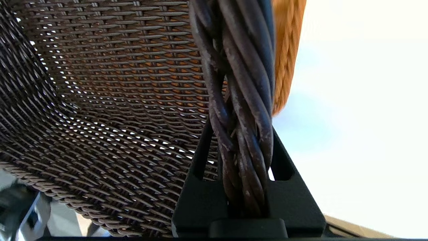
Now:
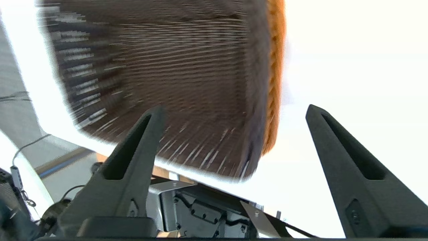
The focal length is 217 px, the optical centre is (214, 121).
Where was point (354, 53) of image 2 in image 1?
[359, 14]
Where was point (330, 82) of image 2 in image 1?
[330, 47]
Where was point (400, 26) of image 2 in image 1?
out of view
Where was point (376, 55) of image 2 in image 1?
[382, 16]
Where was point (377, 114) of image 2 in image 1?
[375, 84]
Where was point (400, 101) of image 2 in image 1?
[400, 69]
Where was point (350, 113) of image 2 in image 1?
[347, 82]
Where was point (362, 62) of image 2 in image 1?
[366, 25]
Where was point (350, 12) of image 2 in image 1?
out of view
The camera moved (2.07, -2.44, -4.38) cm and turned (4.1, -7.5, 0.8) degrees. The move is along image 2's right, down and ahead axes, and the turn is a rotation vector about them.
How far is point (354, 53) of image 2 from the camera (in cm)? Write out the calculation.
Match in image 1: (359, 14)
Lens distortion: small
Without the rotation = (359, 14) rotated by (-4.1, 7.5, -0.8) degrees = (397, 21)
Disparity in x = 397 - 354 = 43 px
Pixels from centre = 397 - 214 = 183 px
Depth = (focal length * move right - pixels from centre * move ahead) / disparity = (217 * 2.07 - 183 * (-4.38)) / 43 = (449.19 - (-801.54)) / 43 = 1250.73 / 43 = 29.1 cm
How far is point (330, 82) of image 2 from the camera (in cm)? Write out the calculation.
Match in image 1: (330, 47)
Lens distortion: small
Without the rotation = (330, 47) rotated by (-4.1, 7.5, -0.8) degrees = (365, 57)
Disparity in x = 365 - 330 = 35 px
Pixels from centre = 365 - 214 = 151 px
Depth = (focal length * move right - pixels from centre * move ahead) / disparity = (217 * 2.07 - 151 * (-4.38)) / 35 = (449.19 - (-661.38)) / 35 = 1110.57 / 35 = 31.7 cm
